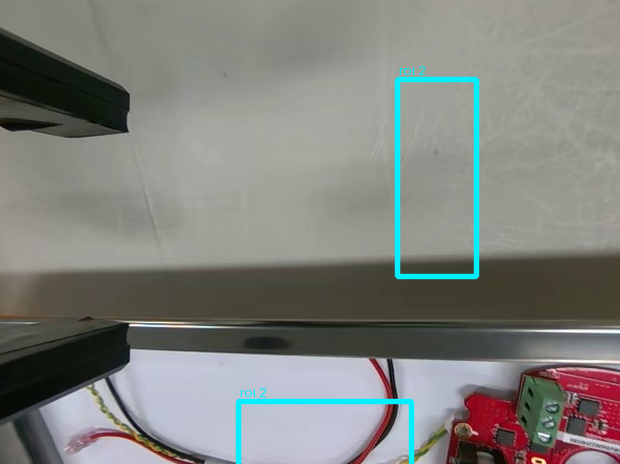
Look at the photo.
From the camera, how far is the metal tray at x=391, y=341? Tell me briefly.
About 12.3 centimetres from the camera.

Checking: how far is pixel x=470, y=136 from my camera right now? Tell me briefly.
Looks like 12.2 centimetres.

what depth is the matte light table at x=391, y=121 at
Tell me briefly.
That's 12.7 centimetres.

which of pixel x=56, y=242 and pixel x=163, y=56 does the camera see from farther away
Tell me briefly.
Pixel x=56, y=242 is further.

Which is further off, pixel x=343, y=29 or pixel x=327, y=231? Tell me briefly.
Pixel x=327, y=231 lies farther out.

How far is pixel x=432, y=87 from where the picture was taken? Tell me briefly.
12.0 centimetres, roughly.

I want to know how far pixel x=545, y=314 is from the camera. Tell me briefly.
Its depth is about 13.3 centimetres.

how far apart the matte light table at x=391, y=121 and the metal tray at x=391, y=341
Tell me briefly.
It comes to 6.7 centimetres.

